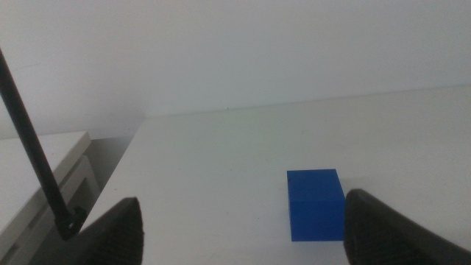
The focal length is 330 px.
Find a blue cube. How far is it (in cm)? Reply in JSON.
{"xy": [316, 196], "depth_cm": 30.9}
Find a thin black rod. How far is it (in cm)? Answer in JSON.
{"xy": [10, 95], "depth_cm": 38.0}
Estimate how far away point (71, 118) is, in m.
0.671
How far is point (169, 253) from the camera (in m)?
0.344
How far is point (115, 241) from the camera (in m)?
0.094
